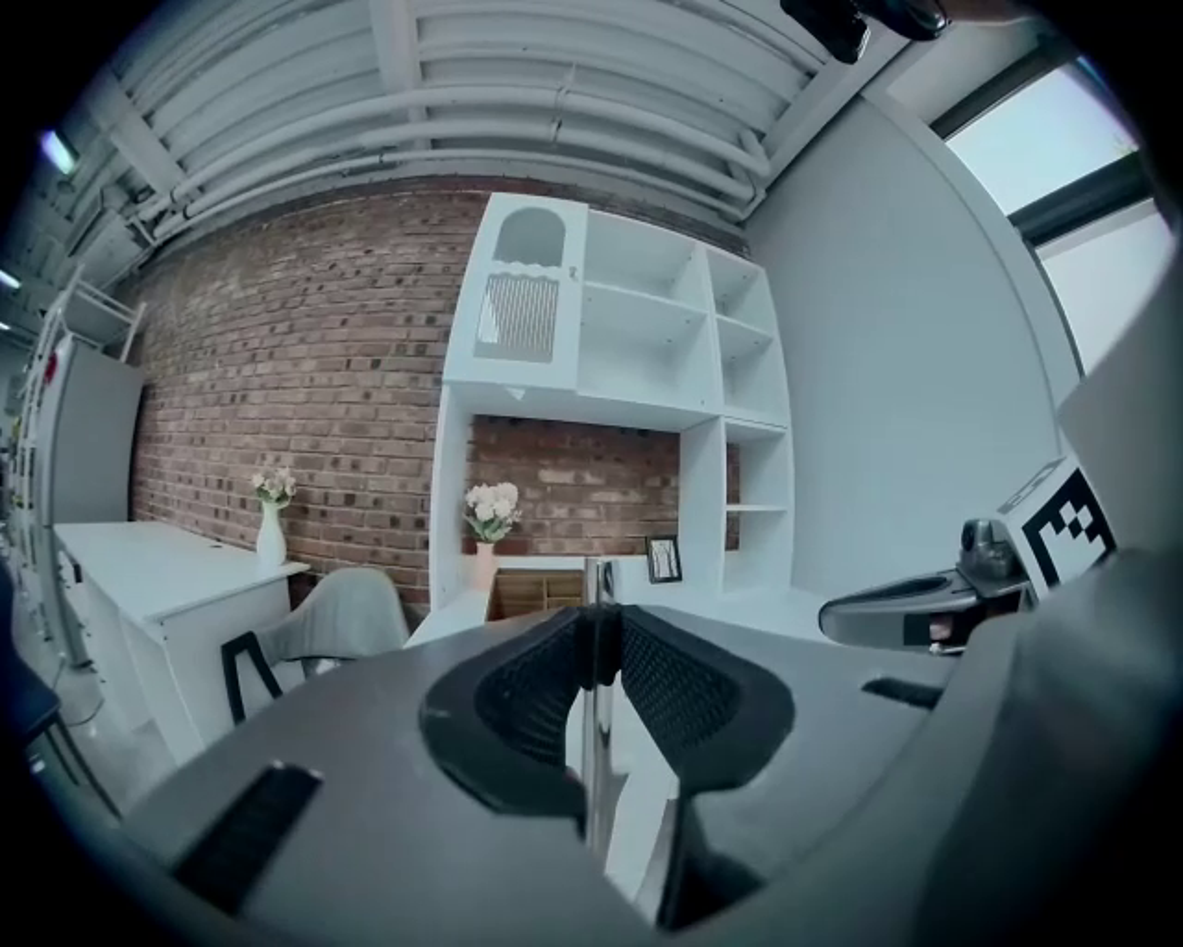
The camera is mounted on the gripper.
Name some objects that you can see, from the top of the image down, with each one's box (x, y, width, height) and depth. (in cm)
- white shelf cabinet: [431, 194, 362, 415], 63.2 cm
- white flower vase: [473, 542, 24, 46], 70.0 cm
- white desk: [407, 555, 427, 92], 57.0 cm
- brown wooden crate: [486, 570, 98, 50], 49.8 cm

